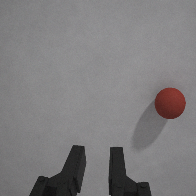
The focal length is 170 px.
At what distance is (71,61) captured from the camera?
216 millimetres

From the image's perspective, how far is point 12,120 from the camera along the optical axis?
0.264 meters

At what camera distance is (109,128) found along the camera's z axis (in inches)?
9.75

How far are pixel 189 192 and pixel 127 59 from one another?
0.307 metres

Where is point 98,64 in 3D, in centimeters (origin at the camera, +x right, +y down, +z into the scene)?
(0.0, -4.2, 21.4)

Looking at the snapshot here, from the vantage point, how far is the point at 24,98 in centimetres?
24.4

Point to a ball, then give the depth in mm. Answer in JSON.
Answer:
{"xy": [169, 103], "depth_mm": 184}

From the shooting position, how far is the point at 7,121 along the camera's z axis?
265 mm

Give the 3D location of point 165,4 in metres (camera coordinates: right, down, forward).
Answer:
(0.078, -0.113, 0.176)

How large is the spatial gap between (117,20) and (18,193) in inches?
16.66

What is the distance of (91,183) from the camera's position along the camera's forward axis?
300 millimetres

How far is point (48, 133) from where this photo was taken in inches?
10.36

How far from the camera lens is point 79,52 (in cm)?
21.0
